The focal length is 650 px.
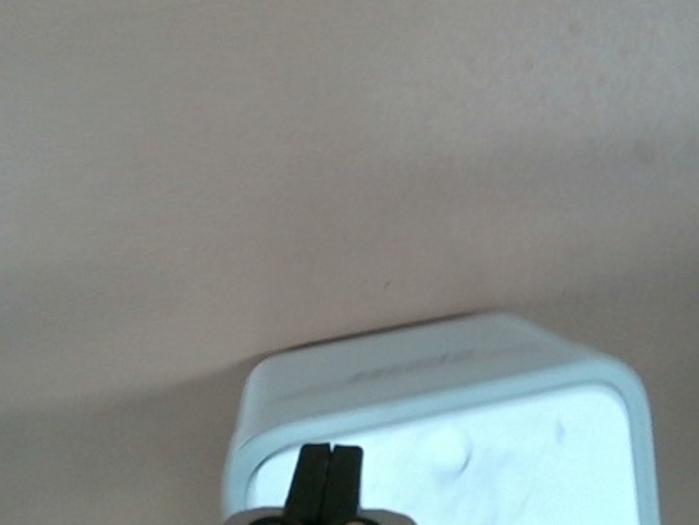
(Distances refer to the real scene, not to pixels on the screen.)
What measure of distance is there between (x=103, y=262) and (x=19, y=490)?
116mm

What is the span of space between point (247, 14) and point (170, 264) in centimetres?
12.2

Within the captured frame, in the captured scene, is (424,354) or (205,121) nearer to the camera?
(424,354)

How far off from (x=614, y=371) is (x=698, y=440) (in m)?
0.174

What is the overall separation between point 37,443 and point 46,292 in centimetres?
7.2

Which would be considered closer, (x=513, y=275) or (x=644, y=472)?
(x=644, y=472)

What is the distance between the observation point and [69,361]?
1.014 ft

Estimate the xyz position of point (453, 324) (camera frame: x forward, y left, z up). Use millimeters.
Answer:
(316, -51, -30)

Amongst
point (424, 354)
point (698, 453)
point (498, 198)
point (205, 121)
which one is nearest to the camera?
point (424, 354)

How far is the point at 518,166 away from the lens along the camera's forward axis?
1.081 feet

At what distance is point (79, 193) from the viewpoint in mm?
303

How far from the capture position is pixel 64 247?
0.998 feet

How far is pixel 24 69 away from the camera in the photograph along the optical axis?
294 millimetres

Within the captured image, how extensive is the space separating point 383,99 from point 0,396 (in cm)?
22.9

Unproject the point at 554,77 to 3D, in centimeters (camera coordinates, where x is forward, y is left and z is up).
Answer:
(32.7, -10.4, 9.4)

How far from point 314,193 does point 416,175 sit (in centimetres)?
5.2

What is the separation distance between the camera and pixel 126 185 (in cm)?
30.5

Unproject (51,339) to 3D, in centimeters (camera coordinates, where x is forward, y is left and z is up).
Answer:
(30.7, 14.0, -3.6)

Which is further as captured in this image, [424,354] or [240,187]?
[240,187]

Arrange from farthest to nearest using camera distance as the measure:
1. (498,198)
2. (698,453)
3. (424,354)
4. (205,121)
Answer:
(698,453) → (498,198) → (205,121) → (424,354)

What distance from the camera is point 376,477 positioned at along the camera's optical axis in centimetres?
21.9

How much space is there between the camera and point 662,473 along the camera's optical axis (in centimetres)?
35.6

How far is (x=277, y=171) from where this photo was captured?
0.314 metres
